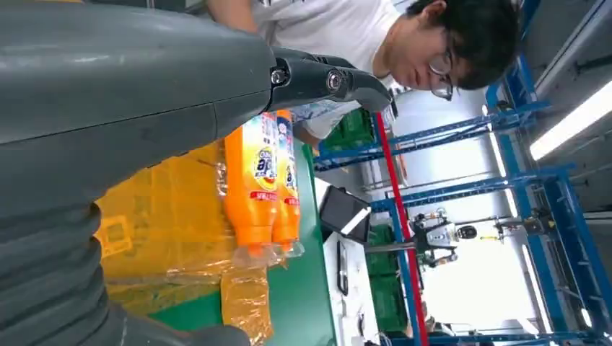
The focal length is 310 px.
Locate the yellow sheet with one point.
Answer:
[158, 216]

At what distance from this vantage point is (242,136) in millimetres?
443
